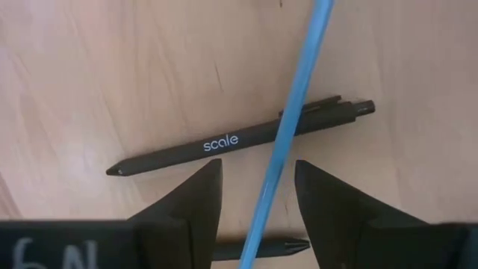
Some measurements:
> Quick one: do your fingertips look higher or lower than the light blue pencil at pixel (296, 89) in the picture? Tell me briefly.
In the picture, the fingertips appear lower than the light blue pencil at pixel (296, 89).
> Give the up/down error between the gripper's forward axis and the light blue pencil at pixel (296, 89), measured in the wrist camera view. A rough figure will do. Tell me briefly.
Nudge it 3 centimetres up.
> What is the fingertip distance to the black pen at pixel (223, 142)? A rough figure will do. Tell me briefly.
approx 3 centimetres
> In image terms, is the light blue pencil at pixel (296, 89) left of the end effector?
no
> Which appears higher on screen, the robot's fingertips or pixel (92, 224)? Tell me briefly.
In the image, the robot's fingertips appear higher than pixel (92, 224).
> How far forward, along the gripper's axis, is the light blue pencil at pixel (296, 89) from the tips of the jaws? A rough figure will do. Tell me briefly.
2 centimetres or so.
